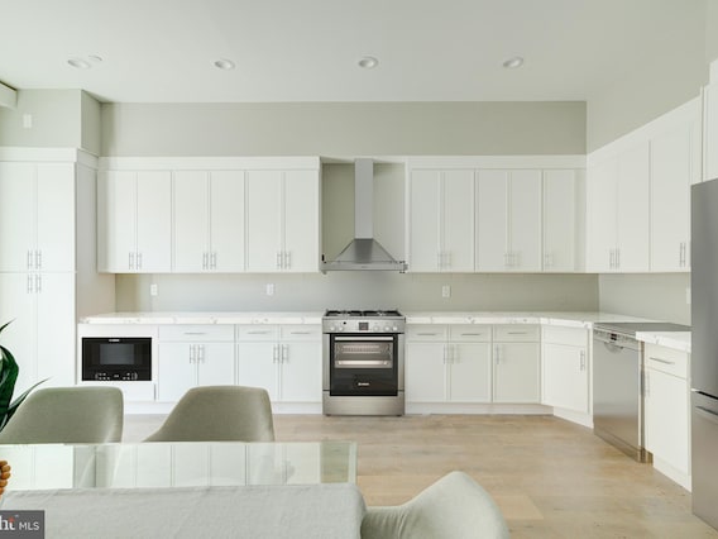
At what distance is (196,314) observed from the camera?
4.60 meters

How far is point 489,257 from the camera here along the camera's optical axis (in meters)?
4.64

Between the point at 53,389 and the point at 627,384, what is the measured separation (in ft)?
12.2

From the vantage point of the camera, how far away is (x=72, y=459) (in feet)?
5.23

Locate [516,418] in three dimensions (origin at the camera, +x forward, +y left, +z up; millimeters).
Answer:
(4343, -1540, -1452)

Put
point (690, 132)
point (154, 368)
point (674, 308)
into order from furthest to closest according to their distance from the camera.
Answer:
point (154, 368) > point (674, 308) > point (690, 132)

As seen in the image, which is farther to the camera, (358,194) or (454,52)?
(358,194)

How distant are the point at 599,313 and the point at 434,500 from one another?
4.23m

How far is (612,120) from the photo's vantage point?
4.24 m

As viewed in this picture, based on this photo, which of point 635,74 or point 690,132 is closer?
point 690,132

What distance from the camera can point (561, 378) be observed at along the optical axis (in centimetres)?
418

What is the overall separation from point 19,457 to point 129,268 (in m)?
3.35

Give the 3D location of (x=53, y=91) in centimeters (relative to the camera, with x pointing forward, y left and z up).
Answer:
(437, 299, 174)

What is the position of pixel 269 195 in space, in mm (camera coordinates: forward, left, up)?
(4650, 930, 772)

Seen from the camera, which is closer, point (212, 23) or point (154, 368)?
point (212, 23)

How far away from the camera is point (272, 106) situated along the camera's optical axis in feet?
15.5

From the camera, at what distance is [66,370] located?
14.1 ft

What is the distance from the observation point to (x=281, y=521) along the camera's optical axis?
1.17 metres

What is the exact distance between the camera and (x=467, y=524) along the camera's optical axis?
110 centimetres

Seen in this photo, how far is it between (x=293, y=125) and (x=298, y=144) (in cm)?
21

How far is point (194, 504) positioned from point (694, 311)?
2.68m

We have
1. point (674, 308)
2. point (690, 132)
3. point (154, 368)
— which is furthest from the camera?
point (154, 368)

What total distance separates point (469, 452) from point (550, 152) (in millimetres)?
3144
